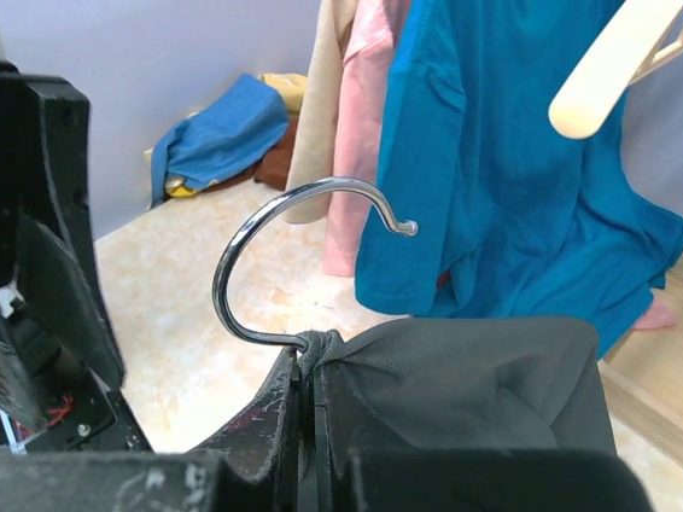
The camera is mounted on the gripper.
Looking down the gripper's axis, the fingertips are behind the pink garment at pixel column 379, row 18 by 249 millimeters.
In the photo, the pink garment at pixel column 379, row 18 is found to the right of the gripper.
